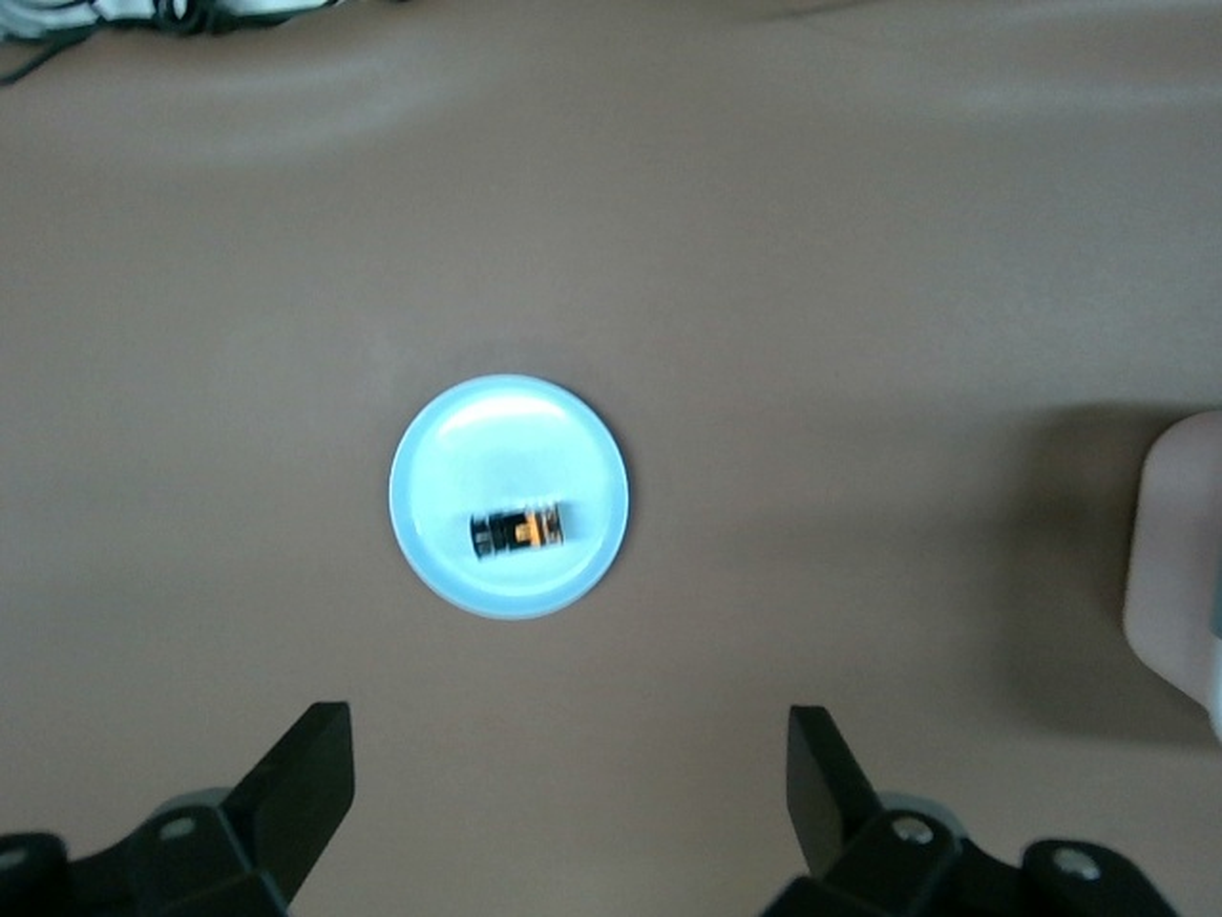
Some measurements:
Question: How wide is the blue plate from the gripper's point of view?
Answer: approx. 7.2 inches

